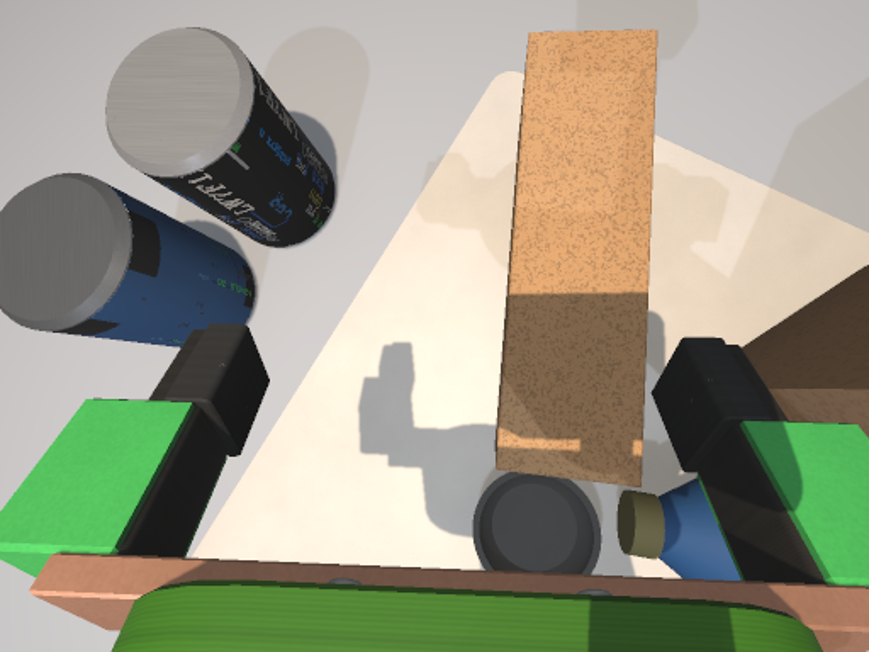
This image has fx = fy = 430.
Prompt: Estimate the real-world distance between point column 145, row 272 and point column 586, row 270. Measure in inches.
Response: 7.8

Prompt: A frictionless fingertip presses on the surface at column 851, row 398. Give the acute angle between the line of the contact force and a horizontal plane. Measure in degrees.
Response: 0

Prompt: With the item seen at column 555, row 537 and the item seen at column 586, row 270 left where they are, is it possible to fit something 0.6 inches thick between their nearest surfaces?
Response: No

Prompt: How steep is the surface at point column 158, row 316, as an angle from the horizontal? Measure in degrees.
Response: 90

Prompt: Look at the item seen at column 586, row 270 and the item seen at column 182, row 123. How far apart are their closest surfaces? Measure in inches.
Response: 4.7

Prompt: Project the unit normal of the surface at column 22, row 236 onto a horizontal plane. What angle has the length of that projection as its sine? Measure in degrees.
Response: 0

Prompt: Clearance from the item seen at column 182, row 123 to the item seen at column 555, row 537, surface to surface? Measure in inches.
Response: 7.6

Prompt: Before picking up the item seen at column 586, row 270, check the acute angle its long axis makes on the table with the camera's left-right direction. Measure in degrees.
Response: 84

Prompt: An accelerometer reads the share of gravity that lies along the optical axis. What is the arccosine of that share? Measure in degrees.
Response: 11

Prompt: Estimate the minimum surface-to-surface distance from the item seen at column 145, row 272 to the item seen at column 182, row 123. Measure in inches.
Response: 0.5

